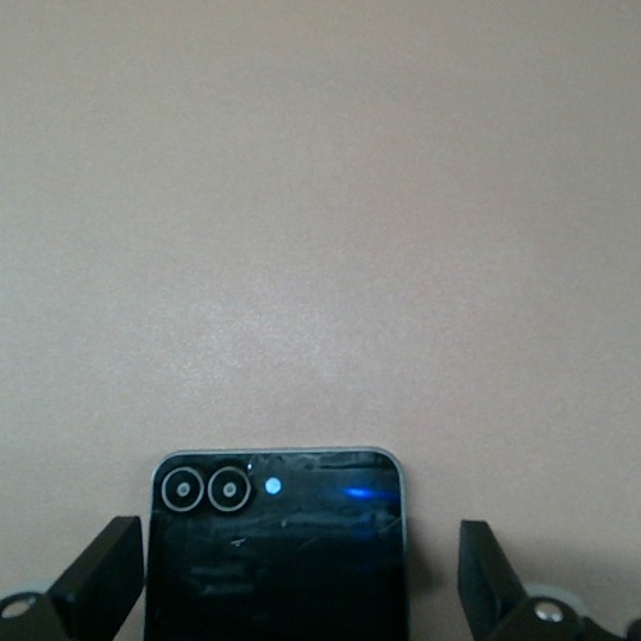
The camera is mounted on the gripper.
**how much to nudge the hand left or right for the black phone
Give it in centimeters.**
Left: 0.7 centimeters.

